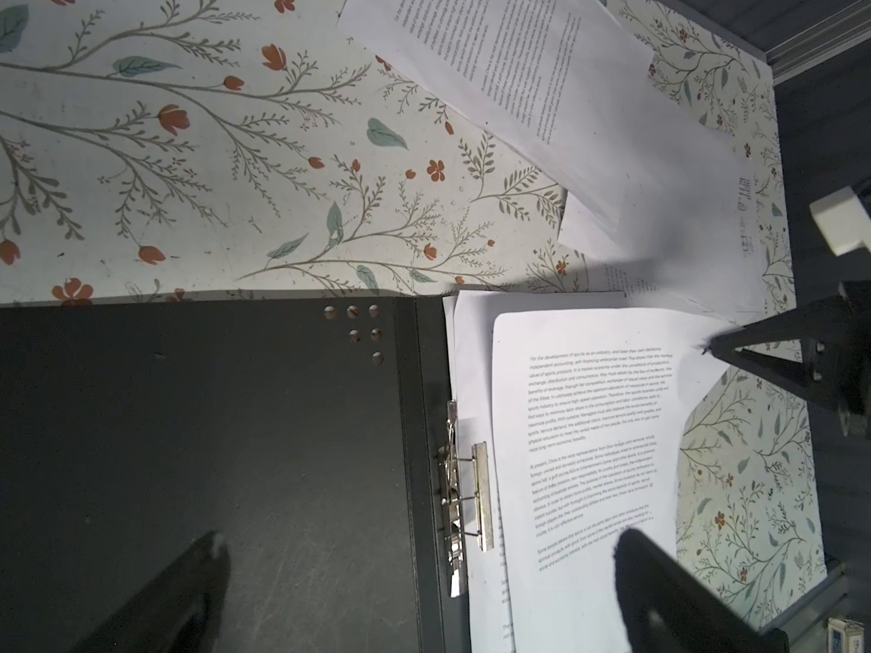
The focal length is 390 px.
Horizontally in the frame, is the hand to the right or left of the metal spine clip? Left
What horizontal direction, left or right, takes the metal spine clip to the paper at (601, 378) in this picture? Right
